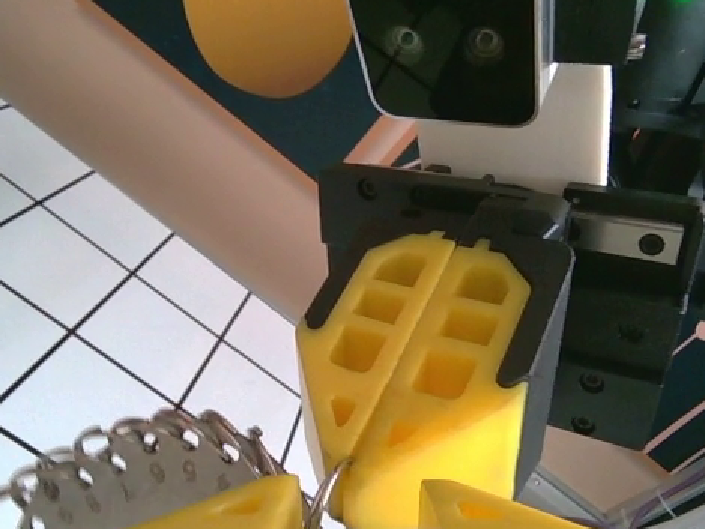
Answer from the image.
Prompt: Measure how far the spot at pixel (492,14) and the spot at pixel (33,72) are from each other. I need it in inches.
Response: It's about 26.5in.

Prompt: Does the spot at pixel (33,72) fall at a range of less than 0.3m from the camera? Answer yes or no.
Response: No.

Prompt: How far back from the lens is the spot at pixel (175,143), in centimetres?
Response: I'd estimate 66.9cm.

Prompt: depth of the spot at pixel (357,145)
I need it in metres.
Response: 0.645m from the camera.

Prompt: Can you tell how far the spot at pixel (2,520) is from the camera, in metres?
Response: Estimated at 0.330m.

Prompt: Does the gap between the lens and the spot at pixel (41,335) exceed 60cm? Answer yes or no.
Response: No.

